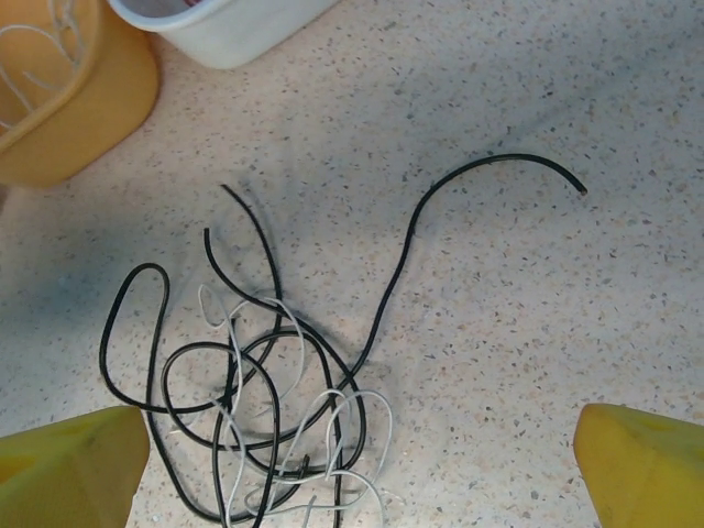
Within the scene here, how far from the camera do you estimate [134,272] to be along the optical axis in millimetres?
285

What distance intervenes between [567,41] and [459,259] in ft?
0.427

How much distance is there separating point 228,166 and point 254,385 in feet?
0.457

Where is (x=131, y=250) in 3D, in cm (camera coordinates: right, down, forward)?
(-15.2, -1.2, 29.2)

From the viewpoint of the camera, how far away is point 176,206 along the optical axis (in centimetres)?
28.6

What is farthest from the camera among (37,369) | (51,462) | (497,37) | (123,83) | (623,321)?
(37,369)

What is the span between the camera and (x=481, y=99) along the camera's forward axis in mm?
237

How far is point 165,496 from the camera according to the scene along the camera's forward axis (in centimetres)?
26.0

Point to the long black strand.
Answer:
[409, 235]

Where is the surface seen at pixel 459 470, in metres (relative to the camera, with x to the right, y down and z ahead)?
(0.053, 0.102, 0.216)

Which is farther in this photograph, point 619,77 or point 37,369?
point 37,369

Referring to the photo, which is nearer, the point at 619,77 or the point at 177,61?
the point at 619,77

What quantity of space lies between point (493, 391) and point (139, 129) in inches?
11.36

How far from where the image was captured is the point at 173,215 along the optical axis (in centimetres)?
28.6

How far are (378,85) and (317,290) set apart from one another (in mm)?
128

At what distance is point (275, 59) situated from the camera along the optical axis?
27.9 centimetres

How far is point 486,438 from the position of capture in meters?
0.214

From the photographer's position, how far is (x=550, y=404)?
0.208 meters
